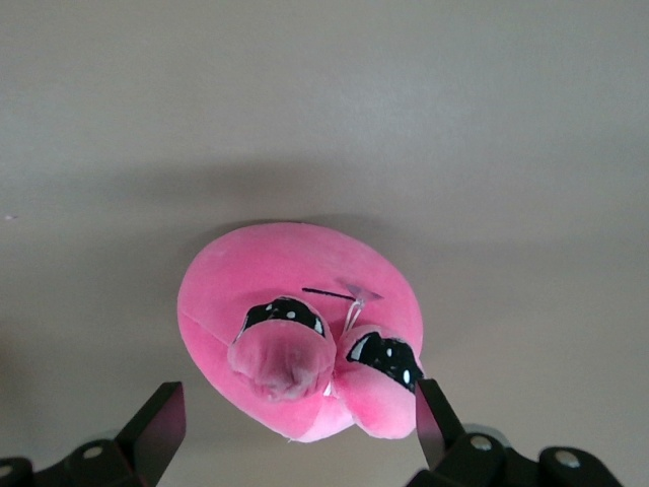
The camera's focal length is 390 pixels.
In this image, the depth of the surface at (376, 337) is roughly 21.3 centimetres.
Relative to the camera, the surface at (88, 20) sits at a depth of 30.4 centimetres.
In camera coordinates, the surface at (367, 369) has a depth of 20.0 centimetres.
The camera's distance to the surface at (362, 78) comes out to 31.9 centimetres.
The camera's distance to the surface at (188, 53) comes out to 31.1 centimetres.
